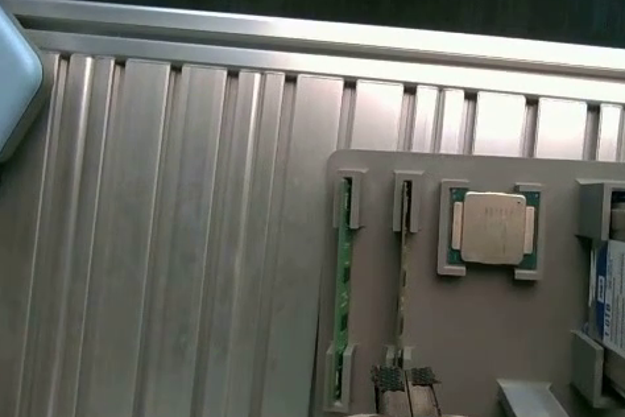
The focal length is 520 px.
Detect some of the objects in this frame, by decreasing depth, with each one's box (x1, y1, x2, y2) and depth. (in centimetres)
- silver CPU processor: [460, 191, 526, 265], 31.6 cm
- green memory module: [332, 178, 353, 402], 31.1 cm

